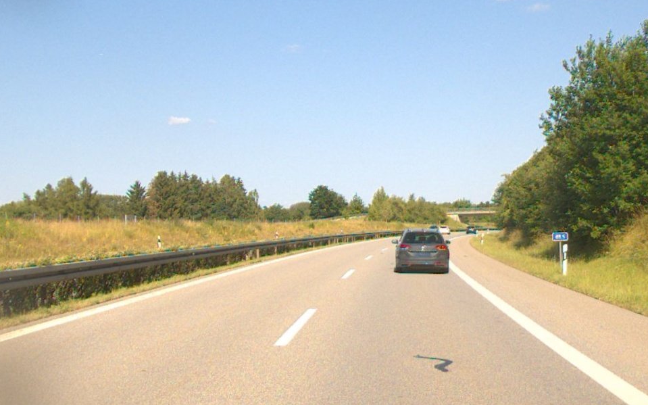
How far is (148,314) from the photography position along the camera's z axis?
60.5 feet

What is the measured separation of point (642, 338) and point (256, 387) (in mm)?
6683

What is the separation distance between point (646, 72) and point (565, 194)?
6.48 meters

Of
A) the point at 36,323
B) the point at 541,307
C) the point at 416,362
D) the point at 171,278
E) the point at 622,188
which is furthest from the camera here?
the point at 622,188

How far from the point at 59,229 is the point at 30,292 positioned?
61107 mm

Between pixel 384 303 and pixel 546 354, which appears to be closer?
pixel 546 354

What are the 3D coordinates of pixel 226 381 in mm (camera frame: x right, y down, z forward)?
(-939, 1652, 10631)

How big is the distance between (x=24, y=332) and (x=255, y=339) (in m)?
3.25

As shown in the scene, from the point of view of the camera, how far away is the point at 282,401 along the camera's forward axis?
945 centimetres

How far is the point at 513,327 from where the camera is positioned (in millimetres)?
16207

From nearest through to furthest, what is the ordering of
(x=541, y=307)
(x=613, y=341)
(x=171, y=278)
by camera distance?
(x=613, y=341) → (x=541, y=307) → (x=171, y=278)

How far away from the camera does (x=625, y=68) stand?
148ft

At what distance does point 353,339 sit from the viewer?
47.8 feet

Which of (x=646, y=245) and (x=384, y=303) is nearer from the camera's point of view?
(x=384, y=303)

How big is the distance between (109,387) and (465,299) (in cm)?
1268

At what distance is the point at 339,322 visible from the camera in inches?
668

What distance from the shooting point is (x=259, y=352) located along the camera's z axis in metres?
13.0

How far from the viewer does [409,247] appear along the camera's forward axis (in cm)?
3388

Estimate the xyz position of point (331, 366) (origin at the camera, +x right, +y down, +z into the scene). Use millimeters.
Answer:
(81, 1677, 11738)

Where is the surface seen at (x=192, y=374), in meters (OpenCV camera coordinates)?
(-1.31, 1.65, 11.11)

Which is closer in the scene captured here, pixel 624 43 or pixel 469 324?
pixel 469 324

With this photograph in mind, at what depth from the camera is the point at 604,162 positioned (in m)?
43.8

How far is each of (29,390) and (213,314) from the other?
8.33 meters
